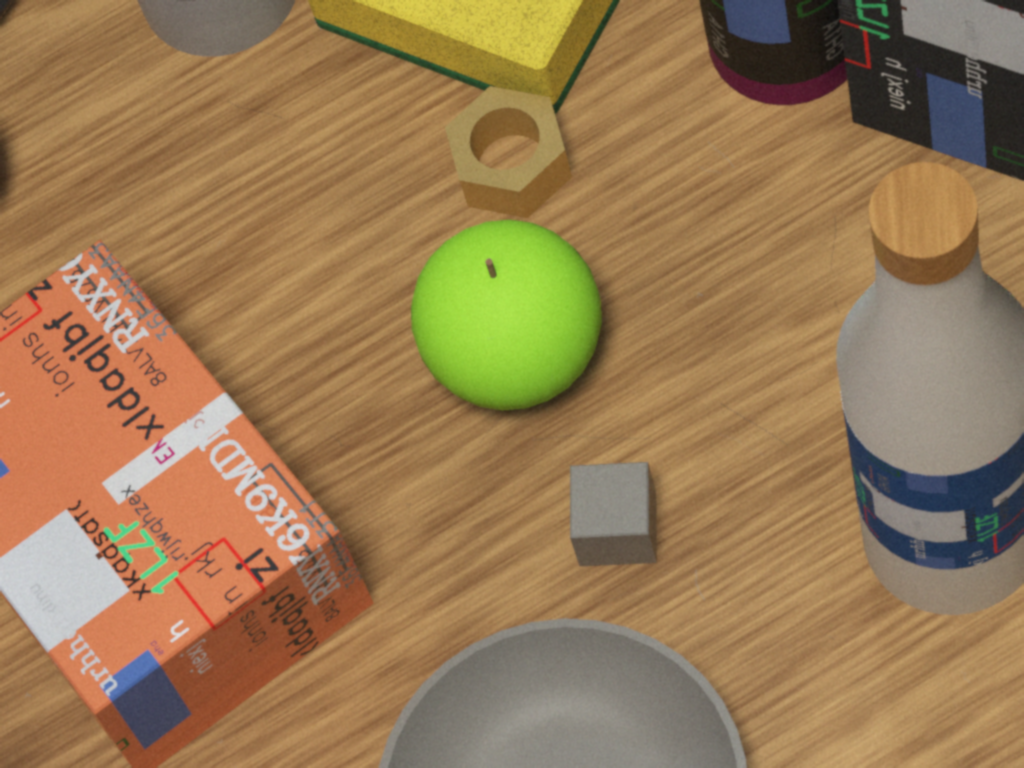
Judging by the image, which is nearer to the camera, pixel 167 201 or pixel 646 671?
pixel 646 671

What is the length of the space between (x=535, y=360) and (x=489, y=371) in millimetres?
16

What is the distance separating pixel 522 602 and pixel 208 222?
190mm

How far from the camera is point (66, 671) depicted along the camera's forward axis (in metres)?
1.185

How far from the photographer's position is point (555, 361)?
123.4 centimetres

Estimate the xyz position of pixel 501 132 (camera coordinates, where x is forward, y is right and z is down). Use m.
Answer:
(1.317, -0.004, -0.090)

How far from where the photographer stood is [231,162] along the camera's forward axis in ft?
4.371

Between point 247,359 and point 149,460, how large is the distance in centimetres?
9.5

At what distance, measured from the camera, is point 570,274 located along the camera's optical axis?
1.237m

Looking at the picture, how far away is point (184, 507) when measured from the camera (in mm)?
1204

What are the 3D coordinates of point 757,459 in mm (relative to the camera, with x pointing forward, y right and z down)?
(1253, 83, 26)

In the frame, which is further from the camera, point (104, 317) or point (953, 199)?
point (104, 317)

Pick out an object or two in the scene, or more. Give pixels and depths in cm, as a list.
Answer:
- nut (499, 123): 131.1 cm

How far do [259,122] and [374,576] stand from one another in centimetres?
18.6

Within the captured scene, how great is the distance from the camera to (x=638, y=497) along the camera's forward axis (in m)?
1.225

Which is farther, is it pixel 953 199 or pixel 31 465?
pixel 31 465

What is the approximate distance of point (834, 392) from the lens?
1.260 metres

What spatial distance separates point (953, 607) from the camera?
3.980 feet
